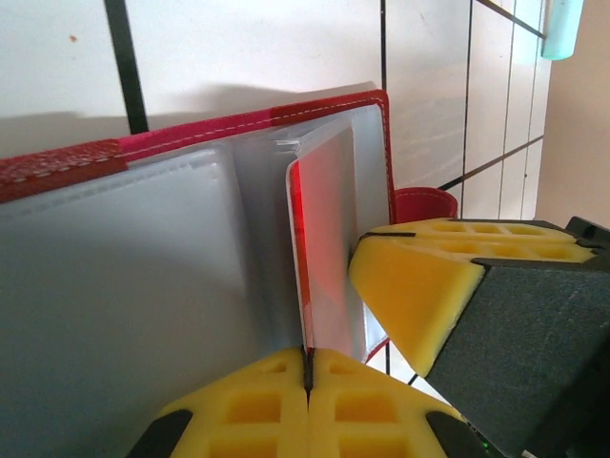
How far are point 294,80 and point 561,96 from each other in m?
0.486

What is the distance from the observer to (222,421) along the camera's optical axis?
6.4 centimetres

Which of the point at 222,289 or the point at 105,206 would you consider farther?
the point at 222,289

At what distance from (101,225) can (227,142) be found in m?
0.032

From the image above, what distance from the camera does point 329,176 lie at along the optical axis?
0.333 feet

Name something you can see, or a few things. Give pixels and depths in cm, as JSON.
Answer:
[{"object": "card", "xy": [329, 239], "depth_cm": 10.5}]

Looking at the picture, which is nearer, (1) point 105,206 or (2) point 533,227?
(1) point 105,206

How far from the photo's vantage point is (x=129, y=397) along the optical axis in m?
0.072

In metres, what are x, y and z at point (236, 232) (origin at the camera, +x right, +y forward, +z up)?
(-0.015, 0.086, 0.000)

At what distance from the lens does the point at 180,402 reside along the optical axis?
6.7 centimetres

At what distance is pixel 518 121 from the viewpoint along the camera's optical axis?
0.329 metres

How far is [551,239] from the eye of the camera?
0.112 metres

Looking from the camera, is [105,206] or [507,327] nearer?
[105,206]

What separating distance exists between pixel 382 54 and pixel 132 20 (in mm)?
96

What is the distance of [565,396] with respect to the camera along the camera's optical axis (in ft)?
0.311

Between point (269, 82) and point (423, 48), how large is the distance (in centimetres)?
10.0

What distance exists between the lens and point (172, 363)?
7.8 cm

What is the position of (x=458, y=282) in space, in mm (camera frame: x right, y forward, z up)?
(39, 94, -13)
